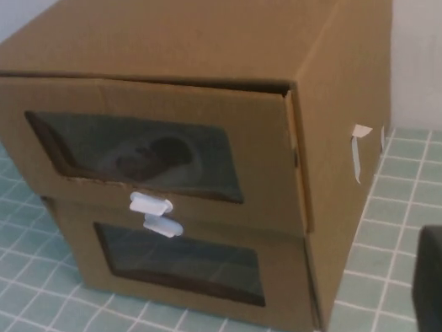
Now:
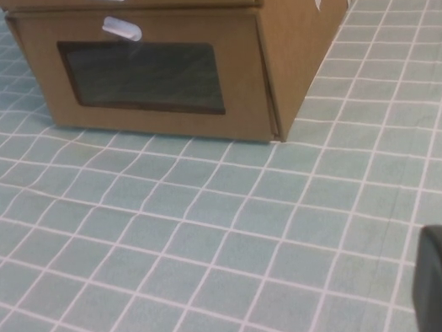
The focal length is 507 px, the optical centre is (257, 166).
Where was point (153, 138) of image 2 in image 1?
[186, 313]
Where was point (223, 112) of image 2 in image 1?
[263, 304]
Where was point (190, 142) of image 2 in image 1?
[225, 324]
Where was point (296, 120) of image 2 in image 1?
[336, 303]
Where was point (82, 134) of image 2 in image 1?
[113, 297]
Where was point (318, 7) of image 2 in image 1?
[358, 179]
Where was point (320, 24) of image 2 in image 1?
[358, 192]
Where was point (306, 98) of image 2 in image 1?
[345, 272]
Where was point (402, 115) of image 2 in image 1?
out of view
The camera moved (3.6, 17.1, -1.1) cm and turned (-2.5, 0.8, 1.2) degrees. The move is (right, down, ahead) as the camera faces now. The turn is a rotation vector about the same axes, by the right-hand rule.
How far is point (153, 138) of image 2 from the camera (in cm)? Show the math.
Same point in image 1: (186, 313)
Lens distortion: small
Corrected for the turn = (186, 313) rotated by (2.5, -0.8, -1.2) degrees = (182, 291)
Parallax in y = 291 − 138 = 153 px
Pixels from centre = 291 − 166 = 125 px
Depth = (focal length × move down − pixels from centre × move ahead) / parallax = (507 × 17.1 − 125 × (-1.1)) / 153 = (8669.7 − (-137.5)) / 153 = 8807.2 / 153 = 57.6 cm
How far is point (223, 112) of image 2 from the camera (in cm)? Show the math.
Same point in image 1: (263, 304)
Lens distortion: small
Corrected for the turn = (263, 304) rotated by (2.5, -0.8, -1.2) degrees = (259, 280)
Parallax in y = 280 − 112 = 168 px
Pixels from centre = 280 − 166 = 114 px
Depth = (focal length × move down − pixels from centre × move ahead) / parallax = (507 × 17.1 − 114 × (-1.1)) / 168 = (8669.7 − (-125.4)) / 168 = 8795.1 / 168 = 52.4 cm
